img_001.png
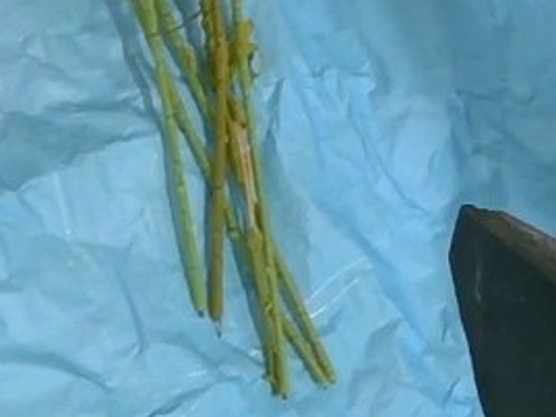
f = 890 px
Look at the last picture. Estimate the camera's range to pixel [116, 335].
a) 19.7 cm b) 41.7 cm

b

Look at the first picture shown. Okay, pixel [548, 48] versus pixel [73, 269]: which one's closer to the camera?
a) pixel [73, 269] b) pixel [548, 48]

a

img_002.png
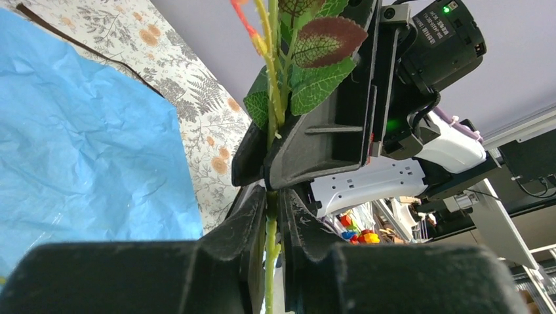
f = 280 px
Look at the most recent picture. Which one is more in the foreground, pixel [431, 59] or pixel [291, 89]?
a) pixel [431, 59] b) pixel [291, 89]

b

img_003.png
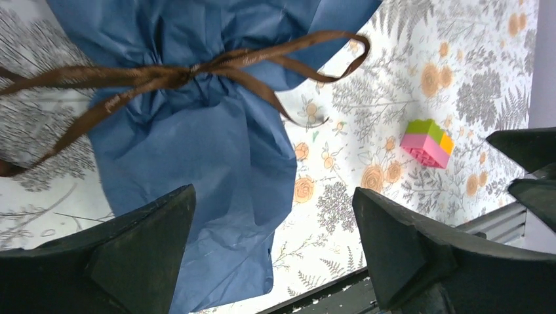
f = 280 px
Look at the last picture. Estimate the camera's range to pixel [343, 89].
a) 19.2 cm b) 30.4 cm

b

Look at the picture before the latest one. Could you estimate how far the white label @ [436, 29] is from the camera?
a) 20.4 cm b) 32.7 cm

a

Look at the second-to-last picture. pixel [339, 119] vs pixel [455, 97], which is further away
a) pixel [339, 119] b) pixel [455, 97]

b

